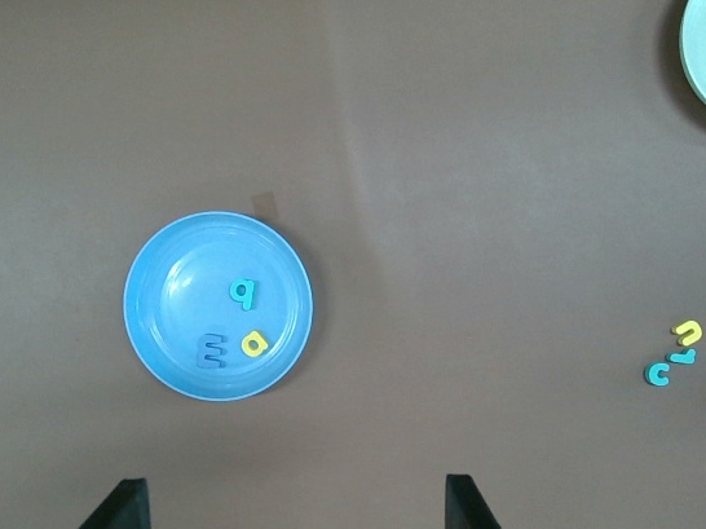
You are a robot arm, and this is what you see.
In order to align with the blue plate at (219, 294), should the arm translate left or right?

Left.

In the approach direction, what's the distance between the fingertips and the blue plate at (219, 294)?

37.9 cm.

